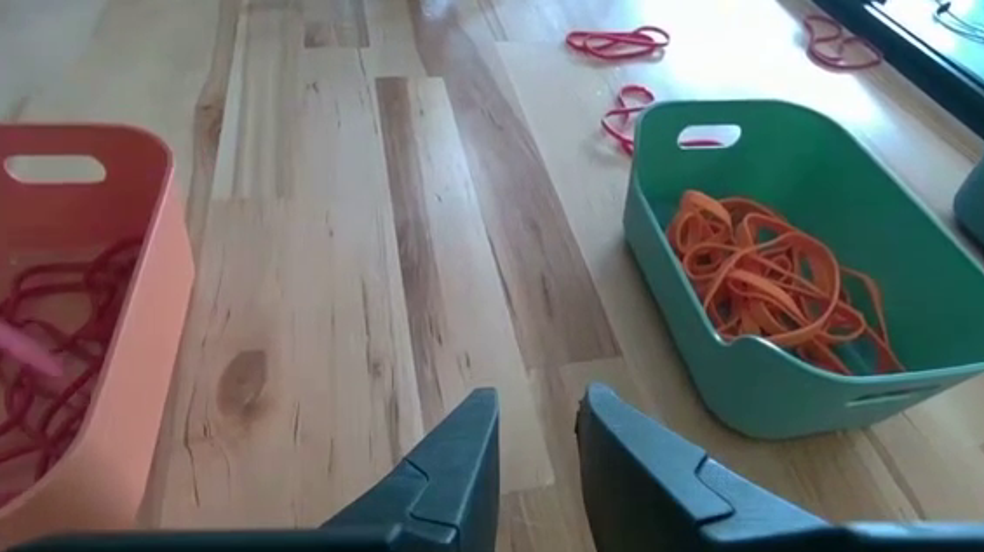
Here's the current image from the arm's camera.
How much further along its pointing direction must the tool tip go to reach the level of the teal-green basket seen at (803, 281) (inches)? 5.2 in.
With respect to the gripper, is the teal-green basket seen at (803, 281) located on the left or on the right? Right, I think.
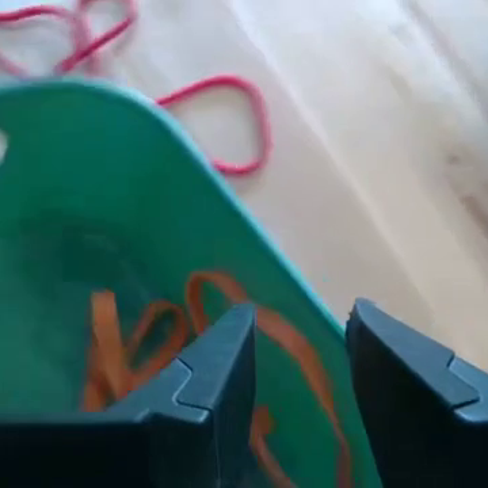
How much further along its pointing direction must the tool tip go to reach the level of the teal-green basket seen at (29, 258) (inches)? 1.7 in.
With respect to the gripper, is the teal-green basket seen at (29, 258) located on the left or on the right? Left, I think.
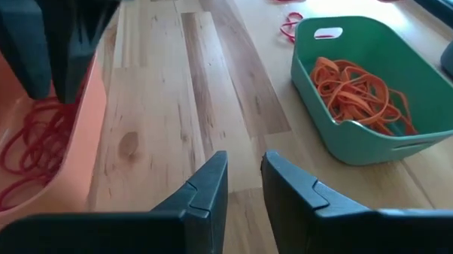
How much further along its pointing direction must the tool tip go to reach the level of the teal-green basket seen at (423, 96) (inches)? 4.6 in.
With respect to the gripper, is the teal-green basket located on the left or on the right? Right, I think.
